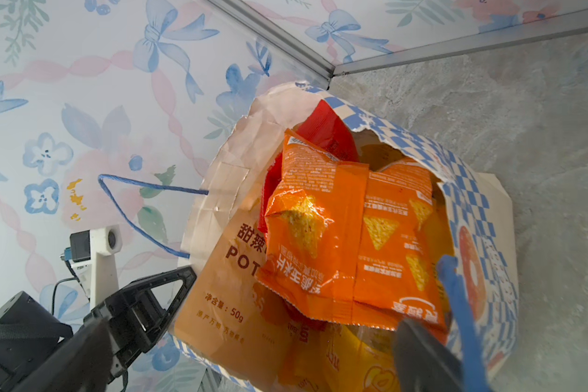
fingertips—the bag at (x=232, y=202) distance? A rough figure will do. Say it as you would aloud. eleven inches
